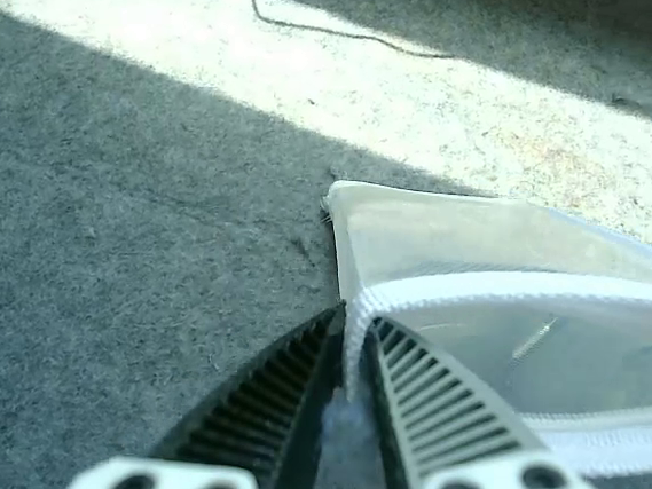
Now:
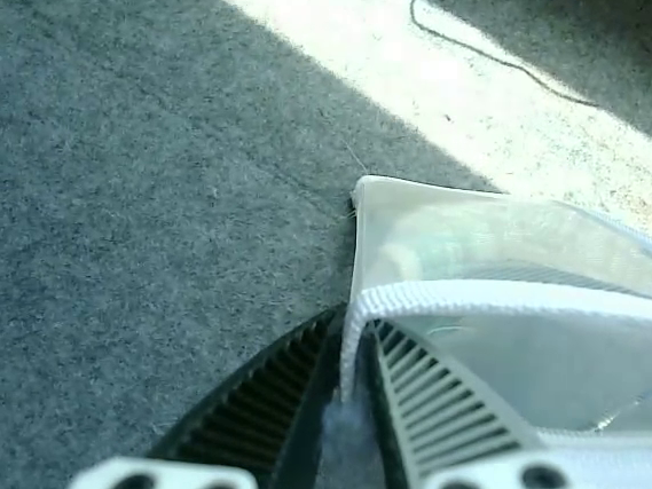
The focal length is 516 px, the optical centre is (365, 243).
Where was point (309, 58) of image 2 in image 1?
[162, 77]
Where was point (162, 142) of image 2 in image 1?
[27, 196]
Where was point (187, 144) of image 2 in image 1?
[54, 192]
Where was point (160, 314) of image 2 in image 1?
[64, 365]
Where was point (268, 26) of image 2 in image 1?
[113, 55]
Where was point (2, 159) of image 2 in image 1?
out of view
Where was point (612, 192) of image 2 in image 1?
[484, 134]
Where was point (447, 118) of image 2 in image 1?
[311, 102]
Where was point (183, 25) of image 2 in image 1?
[25, 75]
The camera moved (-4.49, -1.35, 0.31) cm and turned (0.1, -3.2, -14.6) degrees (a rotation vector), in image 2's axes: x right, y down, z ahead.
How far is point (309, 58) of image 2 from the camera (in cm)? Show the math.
Match in image 1: (162, 77)
Lens distortion: small
Corrected for the turn = (162, 77) rotated by (-0.1, 3.2, 14.6) degrees = (241, 40)
Shift in x = 241 - 309 = -68 px
Pixels from centre = 241 - 365 = -124 px
Depth = (focal length * move right - pixels from centre * move ahead) / shift = (516 * (-4.49) - (-124) * 0.31) / (-68) = (-2316.84 - (-38.44)) / (-68) = -2278.4 / (-68) = 33.5 cm
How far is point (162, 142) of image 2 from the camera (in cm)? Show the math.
Match in image 1: (27, 196)
Lens distortion: small
Corrected for the turn = (27, 196) rotated by (-0.1, 3.2, 14.6) degrees = (88, 121)
Shift in x = 88 - 162 = -74 px
Pixels from centre = 88 - 365 = -277 px
Depth = (focal length * move right - pixels from centre * move ahead) / shift = (516 * (-4.49) - (-277) * 0.31) / (-74) = (-2316.84 - (-85.87)) / (-74) = -2230.97 / (-74) = 30.1 cm
